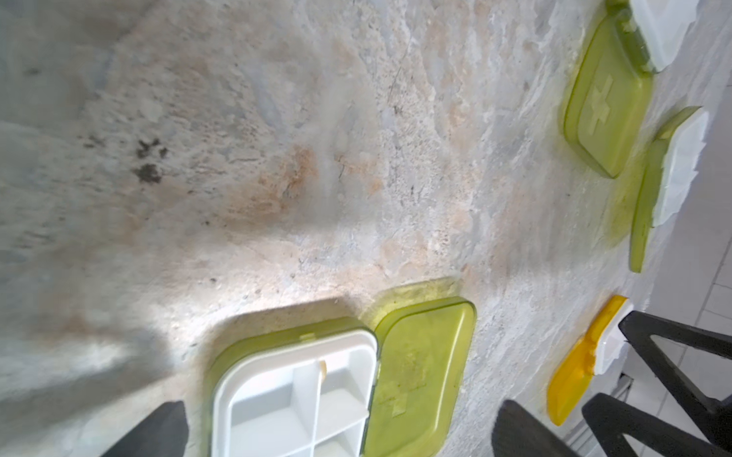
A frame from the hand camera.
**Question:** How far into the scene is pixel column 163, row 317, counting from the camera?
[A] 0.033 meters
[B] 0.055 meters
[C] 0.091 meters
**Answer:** C

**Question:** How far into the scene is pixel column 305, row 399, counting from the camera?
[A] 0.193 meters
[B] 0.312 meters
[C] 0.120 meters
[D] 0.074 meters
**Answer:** C

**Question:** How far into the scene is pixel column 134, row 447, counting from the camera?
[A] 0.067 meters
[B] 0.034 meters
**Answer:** A

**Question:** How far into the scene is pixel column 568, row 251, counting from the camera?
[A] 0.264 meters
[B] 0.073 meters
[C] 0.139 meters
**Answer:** A

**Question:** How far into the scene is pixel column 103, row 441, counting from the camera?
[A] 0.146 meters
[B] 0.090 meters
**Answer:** B

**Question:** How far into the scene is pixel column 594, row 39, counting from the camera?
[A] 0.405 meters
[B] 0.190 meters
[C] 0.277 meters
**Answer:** B

